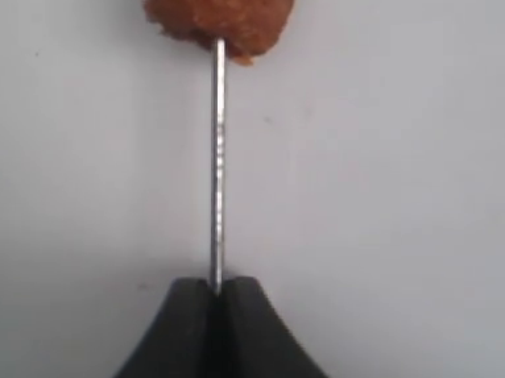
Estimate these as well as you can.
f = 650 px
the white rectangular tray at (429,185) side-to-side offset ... Right by 1.4 inches
